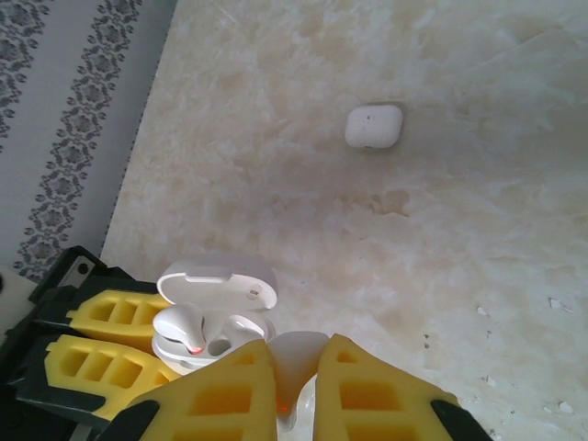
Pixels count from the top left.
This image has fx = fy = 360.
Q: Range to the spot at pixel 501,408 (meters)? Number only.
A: 0.277
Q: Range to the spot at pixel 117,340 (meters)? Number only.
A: 0.149
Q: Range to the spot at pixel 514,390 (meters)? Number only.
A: 0.275
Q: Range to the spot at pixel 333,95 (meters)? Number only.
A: 0.433
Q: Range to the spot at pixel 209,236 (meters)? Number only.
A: 0.504
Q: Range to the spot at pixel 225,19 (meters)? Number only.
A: 0.594
